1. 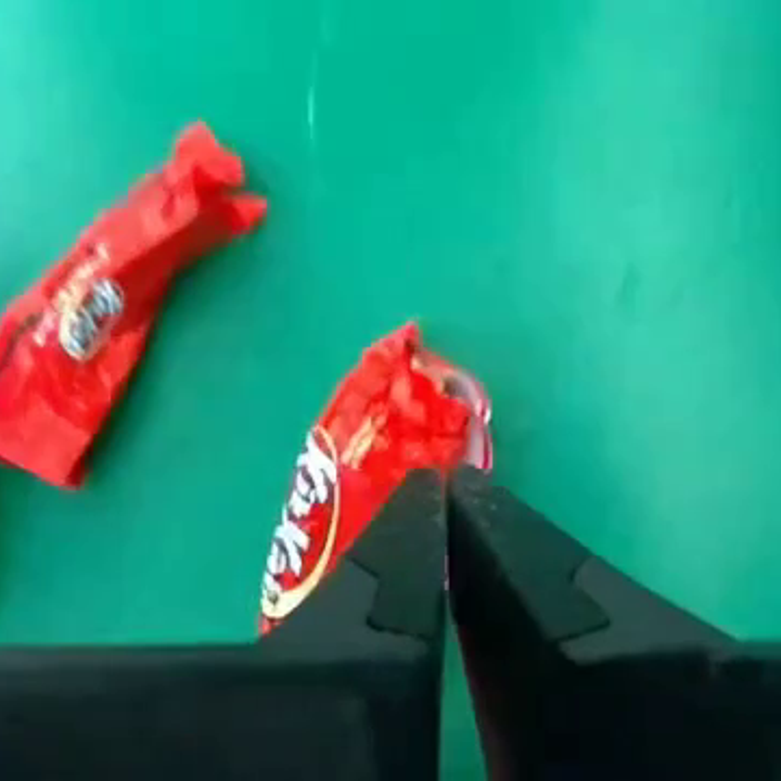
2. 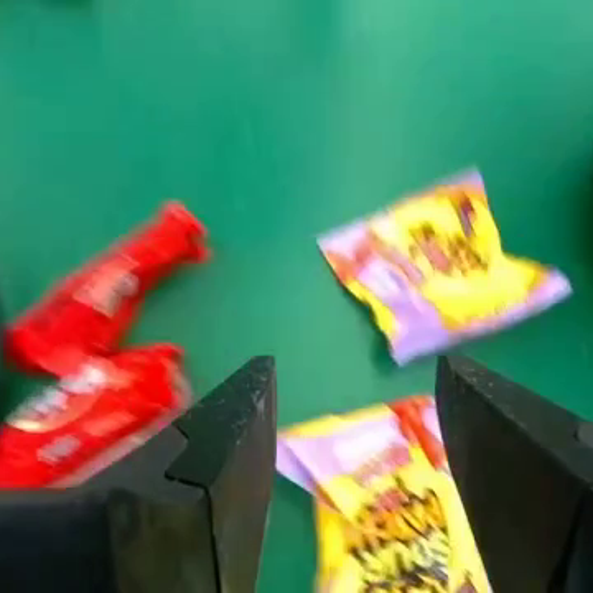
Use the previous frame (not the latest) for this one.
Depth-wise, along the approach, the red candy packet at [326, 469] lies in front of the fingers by 2.0 centimetres.
